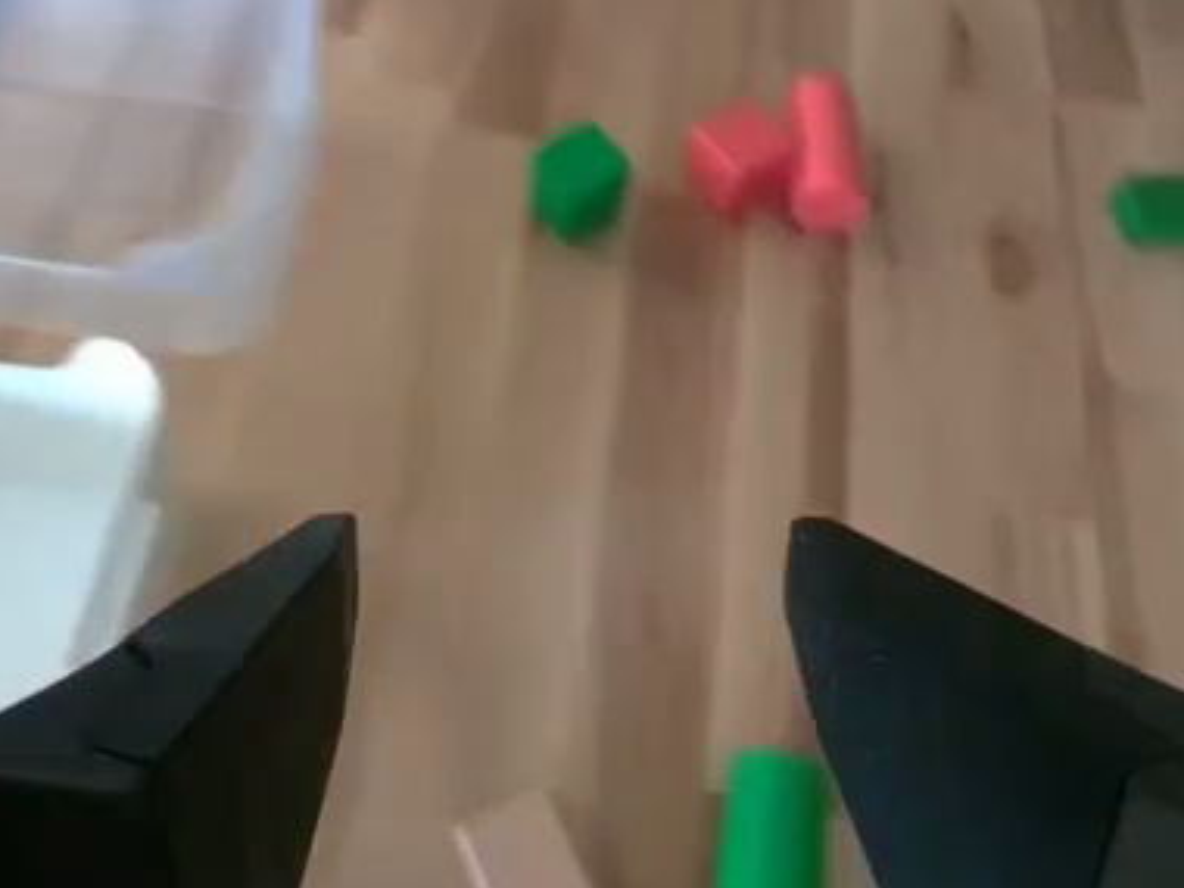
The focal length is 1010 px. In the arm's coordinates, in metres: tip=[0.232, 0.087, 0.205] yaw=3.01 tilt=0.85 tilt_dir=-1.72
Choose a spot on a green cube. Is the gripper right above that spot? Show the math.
Green cube: pixel (581, 176)
Where the gripper would land: (519, 813)
Offset right in the image ≈ 0.025 m
Offset up in the image ≈ 0.225 m
Image right, in the arm's axes = (cos(yaw), sin(yaw)) = (cos(3.01), sin(3.01)) = (-0.991, 0.131)
Image up, in the arm's axes = (-sin(yaw), cos(yaw)) = (-0.131, -0.991)
Move = offset right × image right + offset up × image up = 0.025 × (-0.991, 0.131) + 0.225 × (-0.131, -0.991) = (-0.054, -0.220) m
New position = tip + move = (0.232, 0.087) + (-0.054, -0.220) = (0.178, -0.133) m
Length of the move = √((-0.054)² + (-0.220)²) = 0.227 m
Lined up (within 0.02 m)? 0.227 ≥ 0.02, so no
